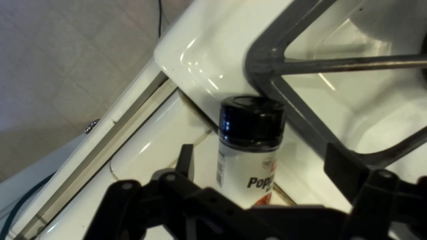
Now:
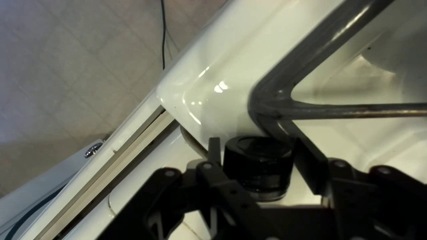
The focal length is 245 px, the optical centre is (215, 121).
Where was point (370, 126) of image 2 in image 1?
[360, 87]
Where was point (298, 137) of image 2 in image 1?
[291, 96]
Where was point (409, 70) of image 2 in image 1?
[398, 30]
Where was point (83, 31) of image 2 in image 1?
[78, 16]
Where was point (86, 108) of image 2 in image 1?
[84, 95]
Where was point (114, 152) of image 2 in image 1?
[114, 123]
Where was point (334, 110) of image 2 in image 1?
[325, 63]
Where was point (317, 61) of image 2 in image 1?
[309, 19]
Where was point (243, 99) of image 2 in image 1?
[238, 60]
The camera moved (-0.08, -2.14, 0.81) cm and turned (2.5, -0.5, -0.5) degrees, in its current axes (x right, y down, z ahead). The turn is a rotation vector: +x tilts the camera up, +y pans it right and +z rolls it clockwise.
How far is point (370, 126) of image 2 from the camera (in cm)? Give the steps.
In image 1: (360, 87)
Lens distortion: small
With the camera's turn undone = (360, 87) rotated by (-2.5, 0.5, 0.5) degrees = (362, 99)
Shift in y = 99 - 126 = -27 px
Pixels from centre = 99 - 121 = -22 px
Depth = (focal length * move down - pixels from centre * move ahead) / shift = (245 * (-2.14) - (-22) * 0.81) / (-27) = (-524.3 - (-17.82)) / (-27) = -506.48 / (-27) = 18.8 cm
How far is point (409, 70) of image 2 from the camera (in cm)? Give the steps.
In image 1: (398, 30)
Lens distortion: small
With the camera's turn undone = (398, 30) rotated by (-2.5, 0.5, 0.5) degrees = (399, 43)
Shift in y = 43 - 70 = -27 px
Pixels from centre = 43 - 121 = -78 px
Depth = (focal length * move down - pixels from centre * move ahead) / shift = (245 * (-2.14) - (-78) * 0.81) / (-27) = (-524.3 - (-63.18)) / (-27) = -461.12 / (-27) = 17.1 cm
